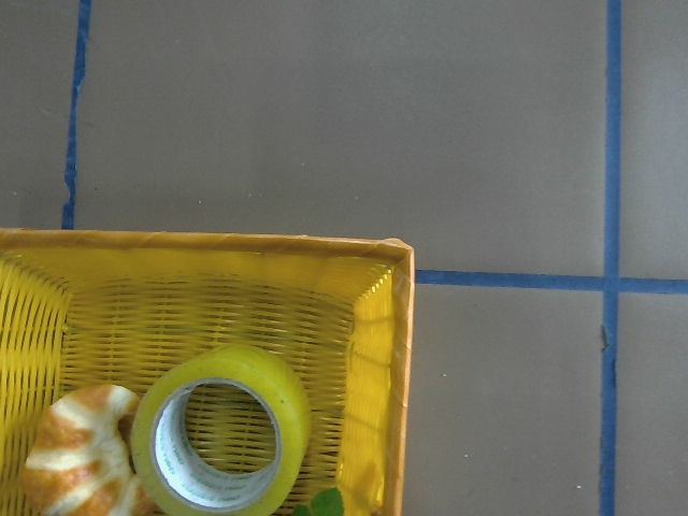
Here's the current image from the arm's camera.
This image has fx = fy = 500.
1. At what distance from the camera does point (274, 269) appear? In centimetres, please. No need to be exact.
roughly 33cm
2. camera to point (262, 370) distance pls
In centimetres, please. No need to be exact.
roughly 31cm
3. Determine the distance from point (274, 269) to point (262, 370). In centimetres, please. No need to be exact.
roughly 7cm
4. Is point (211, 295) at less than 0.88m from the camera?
yes
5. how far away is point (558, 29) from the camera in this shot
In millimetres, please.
roughly 363mm
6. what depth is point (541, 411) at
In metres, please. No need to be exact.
roughly 0.35m
